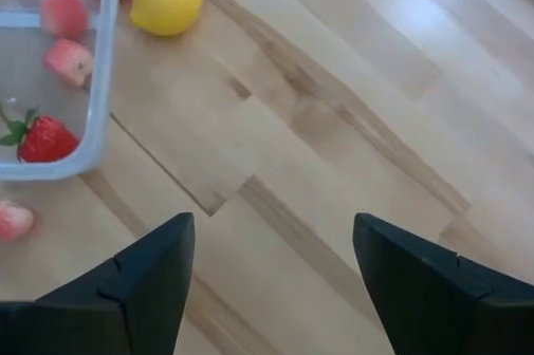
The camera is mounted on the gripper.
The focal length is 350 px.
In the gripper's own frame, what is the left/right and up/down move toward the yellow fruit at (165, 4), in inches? left by 2.8in and up by 3.1in
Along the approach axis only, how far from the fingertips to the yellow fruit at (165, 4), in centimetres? about 16.4cm
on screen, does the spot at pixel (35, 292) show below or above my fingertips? below
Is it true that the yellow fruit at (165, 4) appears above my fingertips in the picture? yes
